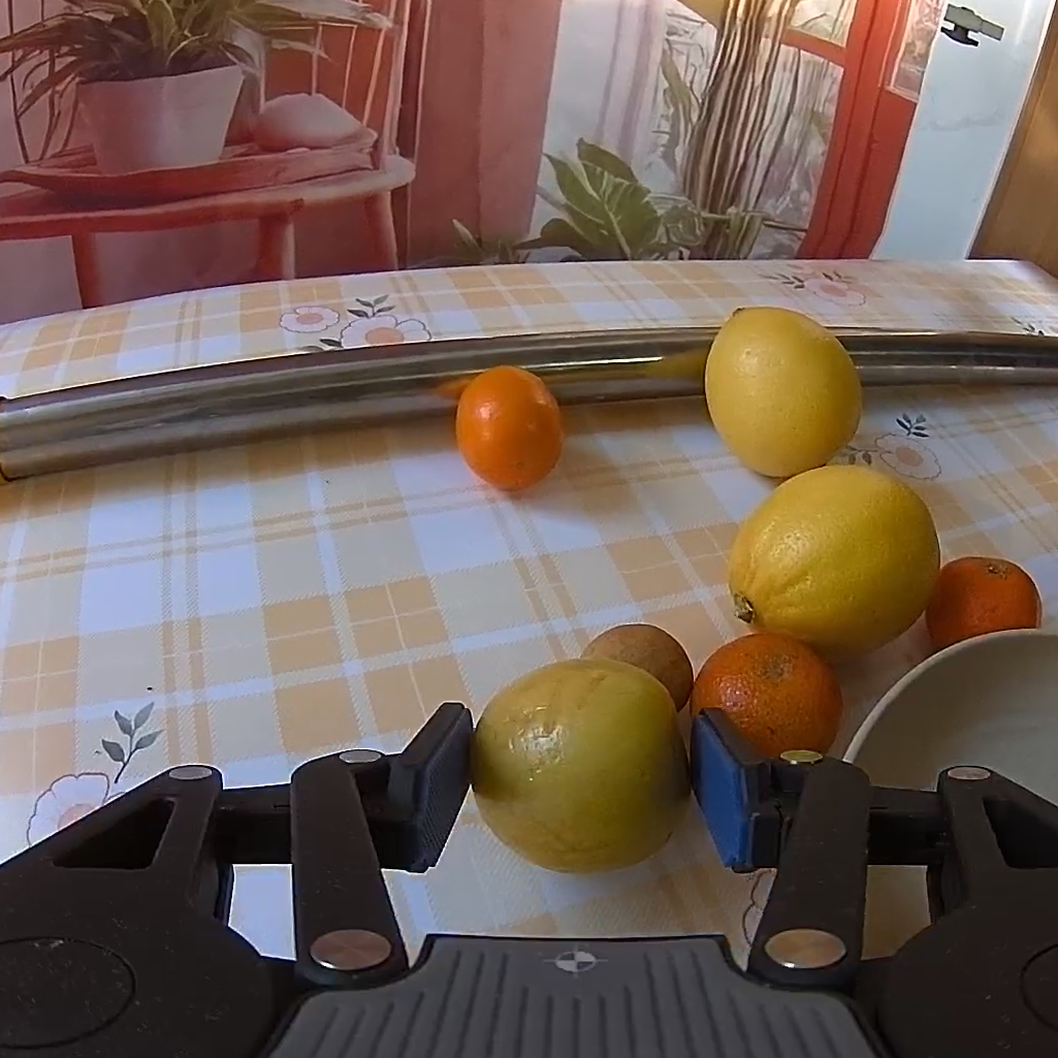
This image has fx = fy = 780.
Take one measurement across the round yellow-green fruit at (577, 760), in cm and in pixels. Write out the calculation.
Real size ~ 4.1 cm
Opposite edges: (559, 661), (597, 871)
Apparent size = sqrt((597 - 559)**2 + (871 - 661)**2) = 213 px
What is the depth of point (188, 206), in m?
0.550
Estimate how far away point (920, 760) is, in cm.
18.1
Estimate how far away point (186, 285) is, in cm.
59.7
